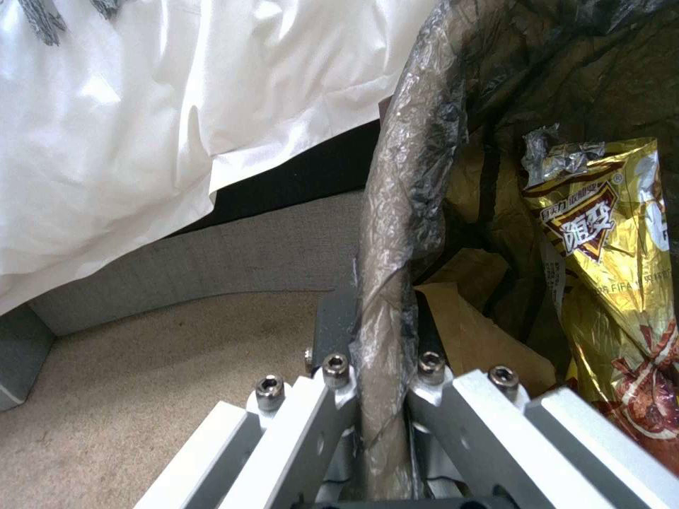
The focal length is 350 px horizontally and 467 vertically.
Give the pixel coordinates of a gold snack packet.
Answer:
(607, 261)

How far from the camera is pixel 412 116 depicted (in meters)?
0.11
